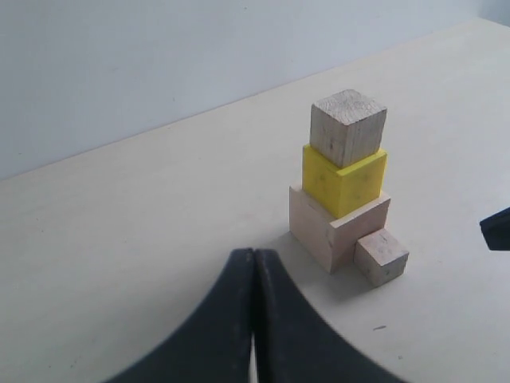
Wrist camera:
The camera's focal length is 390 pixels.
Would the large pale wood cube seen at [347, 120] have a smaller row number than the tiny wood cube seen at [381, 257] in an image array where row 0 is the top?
yes
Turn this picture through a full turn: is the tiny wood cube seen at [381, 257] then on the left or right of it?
right
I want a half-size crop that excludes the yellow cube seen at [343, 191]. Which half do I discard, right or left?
right
